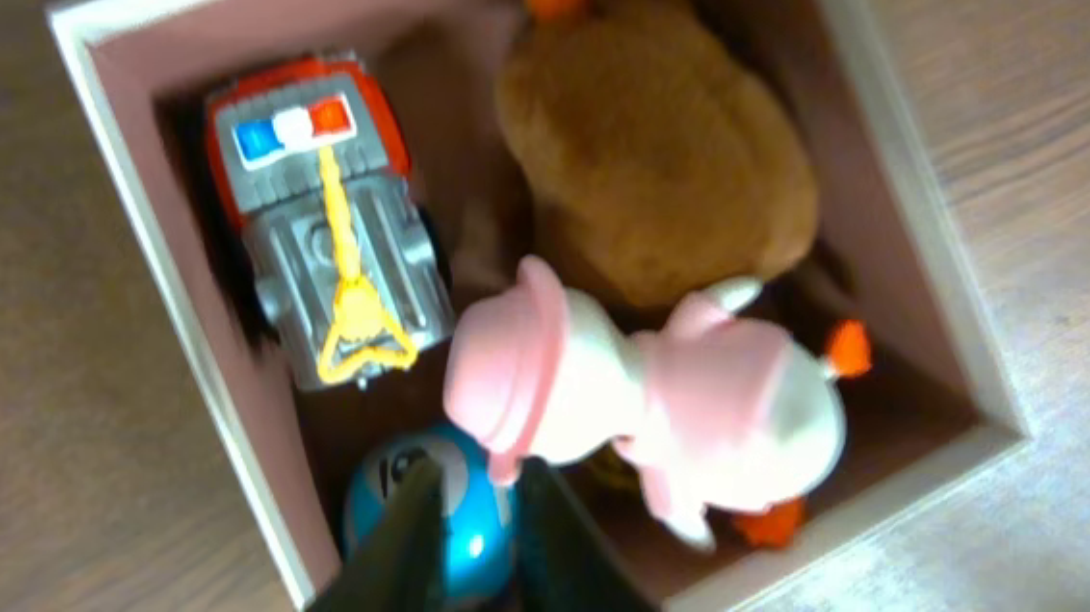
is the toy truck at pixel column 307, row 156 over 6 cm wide No.
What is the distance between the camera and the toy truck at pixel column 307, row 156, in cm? 16.0
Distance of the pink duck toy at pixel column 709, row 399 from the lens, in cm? 16.3
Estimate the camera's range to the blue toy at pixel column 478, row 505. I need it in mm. 180
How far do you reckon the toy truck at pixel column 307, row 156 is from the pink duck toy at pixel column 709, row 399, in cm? 12.2
